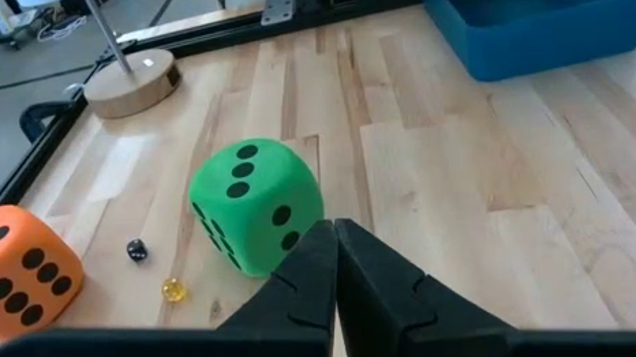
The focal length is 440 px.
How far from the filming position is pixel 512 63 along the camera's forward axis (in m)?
0.458

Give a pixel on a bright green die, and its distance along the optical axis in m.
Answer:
(253, 205), 0.301 m

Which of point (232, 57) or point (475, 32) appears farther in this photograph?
point (232, 57)

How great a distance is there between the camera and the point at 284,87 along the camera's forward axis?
563 millimetres

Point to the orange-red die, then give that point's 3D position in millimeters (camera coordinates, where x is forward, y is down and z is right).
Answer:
(2,269), at (314, 67, -233)

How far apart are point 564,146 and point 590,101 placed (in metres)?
0.072

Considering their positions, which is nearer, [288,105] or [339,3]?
[288,105]

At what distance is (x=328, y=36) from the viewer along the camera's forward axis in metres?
0.645

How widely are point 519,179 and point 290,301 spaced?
347 mm

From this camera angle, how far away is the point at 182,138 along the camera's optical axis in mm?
526

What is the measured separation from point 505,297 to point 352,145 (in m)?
0.207

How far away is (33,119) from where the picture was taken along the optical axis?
1.994 ft

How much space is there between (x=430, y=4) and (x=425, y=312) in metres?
0.605

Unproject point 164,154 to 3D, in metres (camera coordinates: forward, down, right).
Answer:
(0.510, -0.028, -0.181)

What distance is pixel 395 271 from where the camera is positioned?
0.078 meters

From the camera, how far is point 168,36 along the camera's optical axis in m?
0.754

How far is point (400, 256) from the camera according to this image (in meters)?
0.085

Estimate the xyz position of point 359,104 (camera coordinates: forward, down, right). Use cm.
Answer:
(49.8, -8.4, 4.6)

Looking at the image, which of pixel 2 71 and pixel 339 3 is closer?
pixel 339 3
